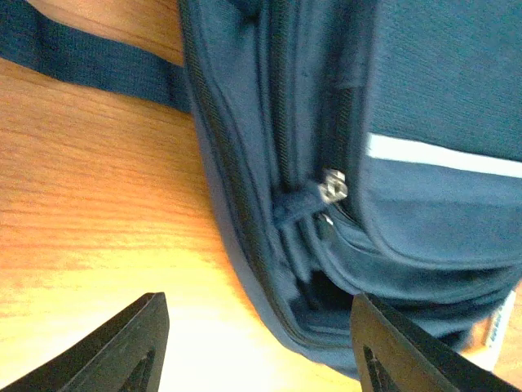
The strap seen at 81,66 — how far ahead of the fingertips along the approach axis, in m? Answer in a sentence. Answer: Counting only the direction the gripper points, the strap seen at 81,66 is ahead of the jaw tips by 0.080 m.
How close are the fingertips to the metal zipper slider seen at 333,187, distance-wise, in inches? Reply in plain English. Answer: Straight-line range from the fingertips to the metal zipper slider seen at 333,187: 2.9 in.
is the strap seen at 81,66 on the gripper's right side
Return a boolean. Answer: false
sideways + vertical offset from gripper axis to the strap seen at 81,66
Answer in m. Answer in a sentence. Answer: In the gripper's frame, pointing the fingers straight at the strap seen at 81,66 calls for a shift of 0.080 m to the left and 0.065 m up.
